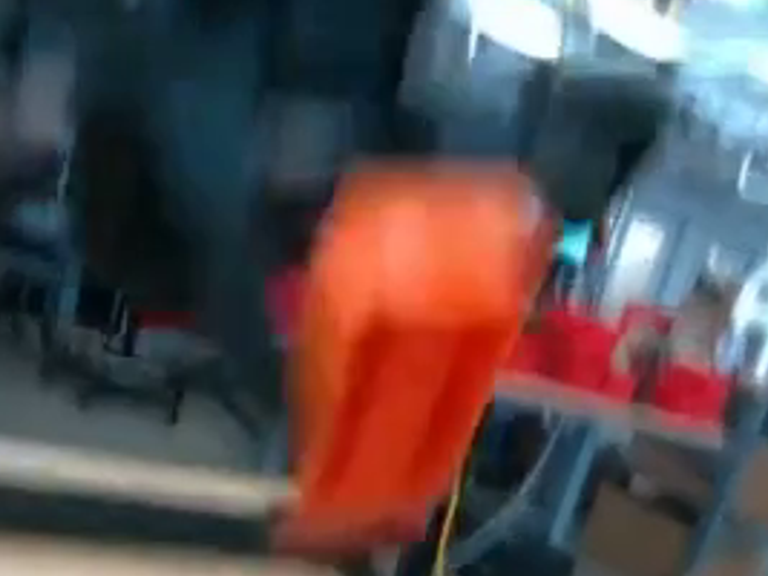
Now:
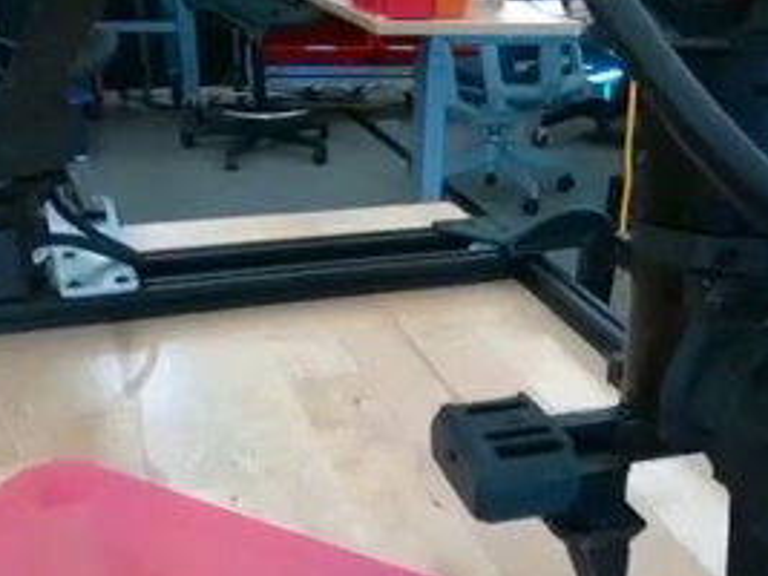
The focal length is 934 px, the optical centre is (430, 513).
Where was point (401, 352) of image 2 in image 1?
out of view
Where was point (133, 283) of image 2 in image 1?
out of view
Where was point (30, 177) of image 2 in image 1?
out of view
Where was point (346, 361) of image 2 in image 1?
out of view
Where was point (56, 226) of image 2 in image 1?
out of view
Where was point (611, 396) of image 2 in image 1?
out of view
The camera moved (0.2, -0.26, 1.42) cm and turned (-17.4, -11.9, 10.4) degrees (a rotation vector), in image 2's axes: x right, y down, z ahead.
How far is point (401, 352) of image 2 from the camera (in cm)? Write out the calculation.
Same point in image 1: out of view, so can't triangulate
Depth by eye ~ 60.2 cm
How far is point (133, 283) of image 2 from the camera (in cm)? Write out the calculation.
Same point in image 1: out of view, so can't triangulate
Depth by eye ~ 62.0 cm
